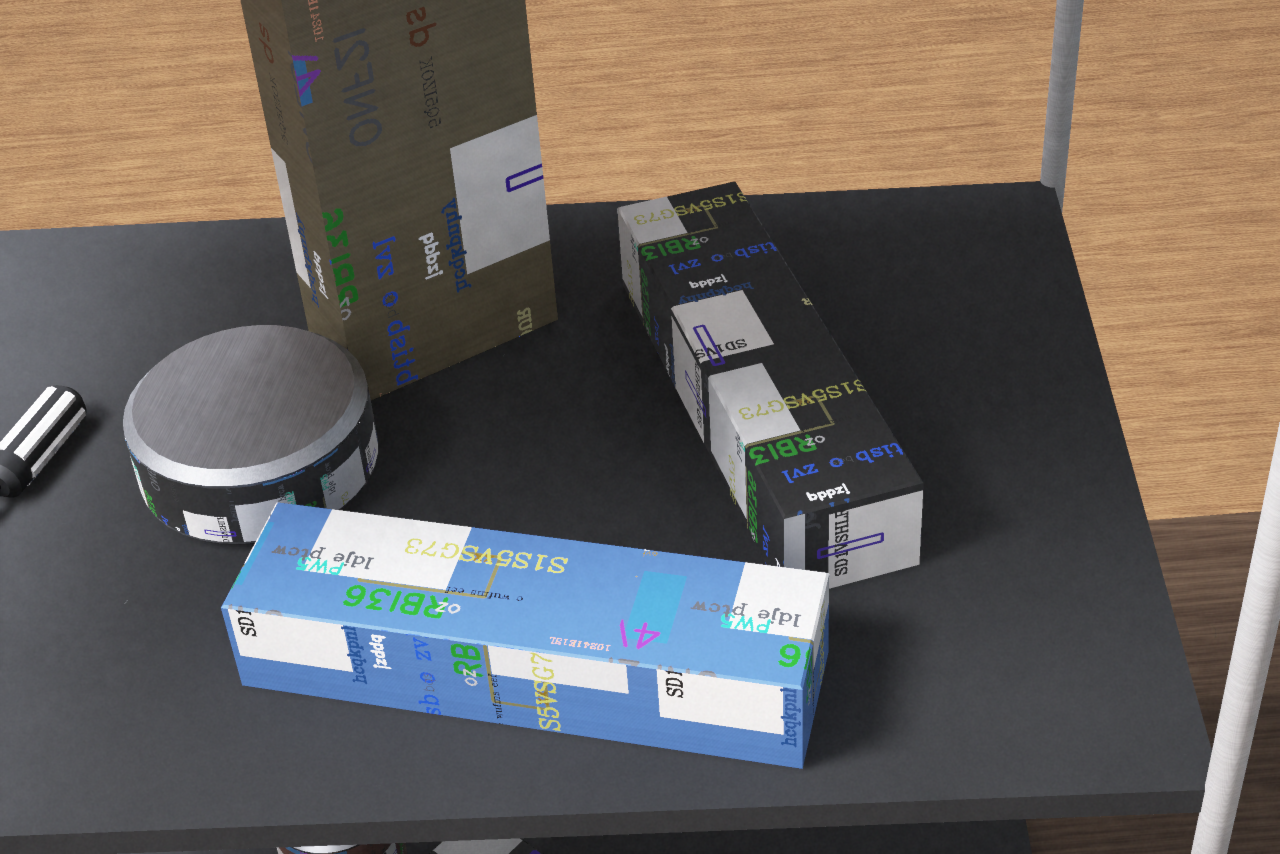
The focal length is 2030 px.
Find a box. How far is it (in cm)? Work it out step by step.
Location: (769, 389)
Edge pixels: (694, 424), (839, 349)
Span in pixels = √((839 - 694)² + (424 - 349)²) = 163 px
True span ≈ 5.9 cm
Distance = focal length · true span / span in pixels = 2030 · 5.9 / 163 = 73.5 cm
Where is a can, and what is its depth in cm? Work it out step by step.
Location: (250, 430)
Edge pixels: (134, 467), (369, 397)
Span in pixels = √((369 - 134)² + (467 - 397)²) = 245 px
True span ≈ 8.2 cm
Distance = focal length · true span / span in pixels = 2030 · 8.2 / 245 = 67.9 cm
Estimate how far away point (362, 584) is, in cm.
62.8
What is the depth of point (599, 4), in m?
3.422
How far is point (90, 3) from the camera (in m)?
3.518
